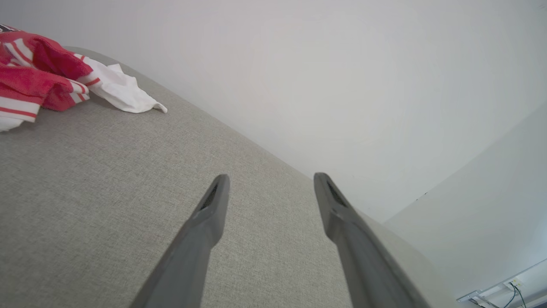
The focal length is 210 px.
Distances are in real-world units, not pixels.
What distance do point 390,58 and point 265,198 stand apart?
468 mm

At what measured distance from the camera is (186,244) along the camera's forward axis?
0.217 ft

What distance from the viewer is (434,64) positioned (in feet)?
1.710

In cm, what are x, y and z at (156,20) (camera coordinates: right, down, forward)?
(-25.4, -28.9, 44.5)

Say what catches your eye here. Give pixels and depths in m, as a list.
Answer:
- garment [45,80]: 0.178 m

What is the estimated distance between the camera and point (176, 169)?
10.43 inches

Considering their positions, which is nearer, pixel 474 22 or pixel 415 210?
pixel 474 22

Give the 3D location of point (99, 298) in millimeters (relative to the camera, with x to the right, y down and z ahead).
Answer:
(-126, 105, 150)

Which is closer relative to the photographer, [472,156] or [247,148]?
[247,148]

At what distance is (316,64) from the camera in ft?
1.678

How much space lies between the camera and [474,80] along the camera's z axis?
546 mm

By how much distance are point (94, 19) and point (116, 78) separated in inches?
10.30

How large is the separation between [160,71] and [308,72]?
0.360 meters

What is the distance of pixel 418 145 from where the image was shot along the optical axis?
657mm

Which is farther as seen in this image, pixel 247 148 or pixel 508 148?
pixel 508 148

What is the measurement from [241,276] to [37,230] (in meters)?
0.172

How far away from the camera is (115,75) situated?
31.5 centimetres

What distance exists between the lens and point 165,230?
20.6 centimetres
